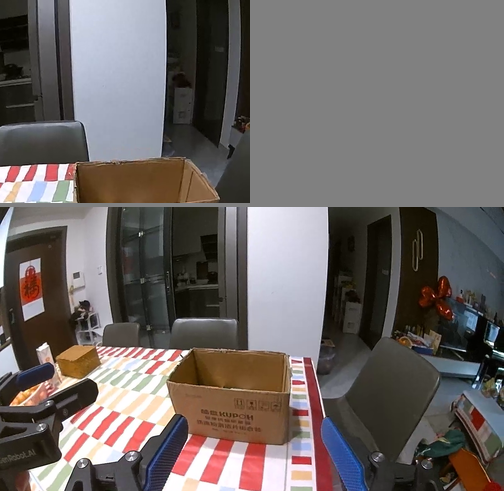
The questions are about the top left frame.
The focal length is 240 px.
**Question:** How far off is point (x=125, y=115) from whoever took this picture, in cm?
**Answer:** about 155.4 centimetres

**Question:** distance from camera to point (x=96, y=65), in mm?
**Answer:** about 1457 millimetres

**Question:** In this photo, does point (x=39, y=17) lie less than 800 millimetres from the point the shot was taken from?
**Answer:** no

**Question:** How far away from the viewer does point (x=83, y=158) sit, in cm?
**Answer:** about 85.9 centimetres

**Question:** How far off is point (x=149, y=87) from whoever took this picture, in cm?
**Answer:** about 153.8 centimetres

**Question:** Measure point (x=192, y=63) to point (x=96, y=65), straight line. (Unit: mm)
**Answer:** about 2559 millimetres

